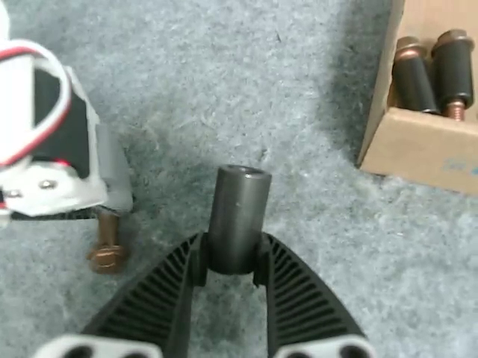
> How much is the width of the sleeve? I need it in cm.
about 2.0 centimeters
> Compute the real length of the sleeve. I need it in cm.
about 4.1 centimeters
